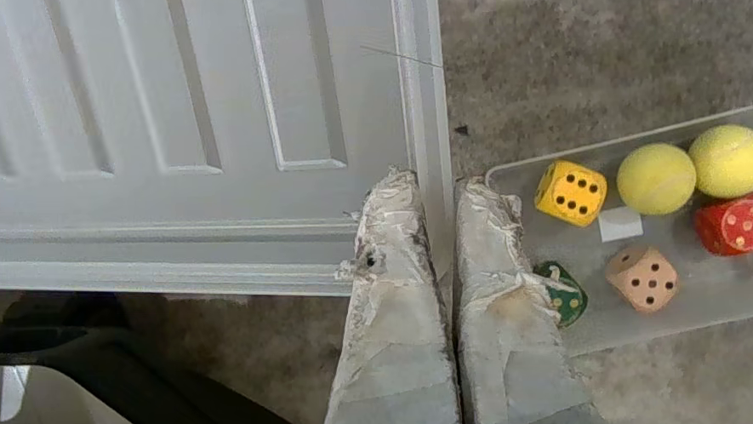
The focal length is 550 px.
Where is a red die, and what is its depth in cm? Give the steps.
Location: (733, 225)
Edge pixels: (728, 201), (742, 253)
Span in the image = sqrt((742 - 728)^2 + (253 - 201)^2) = 54 px
Physical span ≈ 5.0 cm
Distance = focal length * physical span / span in the image = 550 * 5.0 / 54 = 50.9 cm
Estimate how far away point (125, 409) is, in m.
0.339
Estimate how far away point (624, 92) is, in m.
0.542
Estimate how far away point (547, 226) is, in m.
0.557
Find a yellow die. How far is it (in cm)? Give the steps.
Location: (570, 195)
Edge pixels: (541, 180), (601, 204)
Span in the image = sqrt((601 - 541)^2 + (204 - 180)^2) = 65 px
Physical span ≈ 5.8 cm
Distance = focal length * physical span / span in the image = 550 * 5.8 / 65 = 49.1 cm
